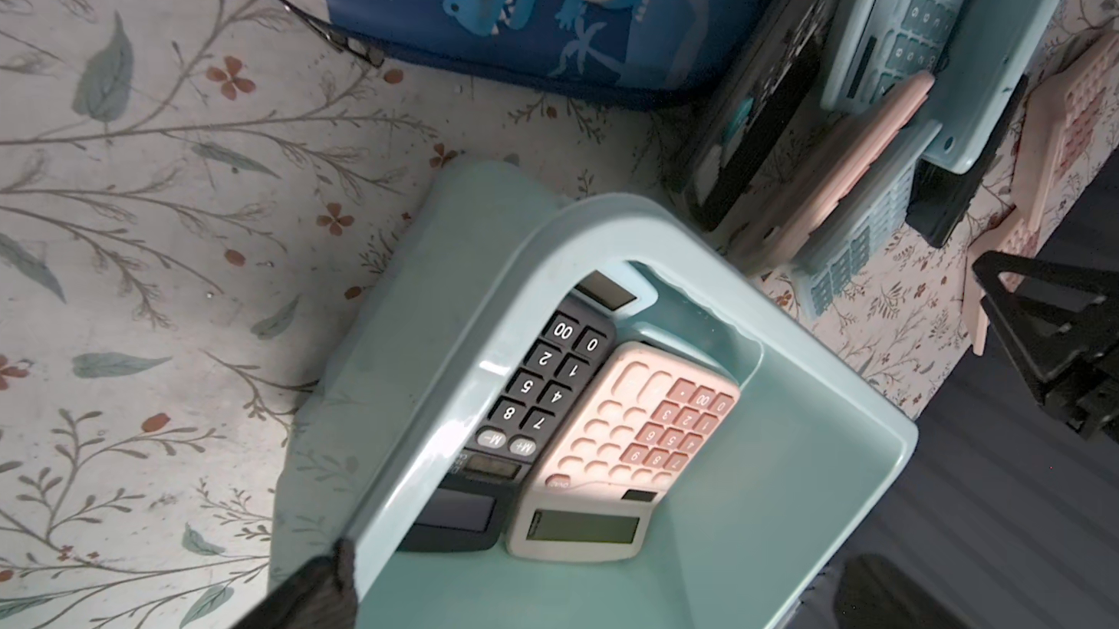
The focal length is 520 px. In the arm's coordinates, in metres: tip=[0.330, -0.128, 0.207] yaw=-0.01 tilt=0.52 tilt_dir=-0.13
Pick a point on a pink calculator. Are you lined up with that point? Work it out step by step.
Pink calculator: at (659, 402)
Where the gripper would land: (381, 211)
Gap right in the picture ≈ 0.128 m
Gap up in the picture ≈ -0.125 m
Picture right, in the arm's axes = (cos(yaw), sin(yaw)) = (cos(-0.01), sin(-0.01)) = (1.000, -0.010)
Picture up, in the arm's axes = (-sin(yaw), cos(yaw)) = (0.010, 1.000)
Move = gap right * picture right + gap up * picture up = 0.128 * (1.000, -0.010) + (-0.125) * (0.010, 1.000) = (0.127, -0.126) m
New position = tip + move = (0.330, -0.128) + (0.127, -0.126) = (0.457, -0.254) m
Distance to move = sqrt(0.127^2 + (-0.126)^2) = 0.179 m
Lined up (within 0.02 m)? 0.179 >= 0.02, so no
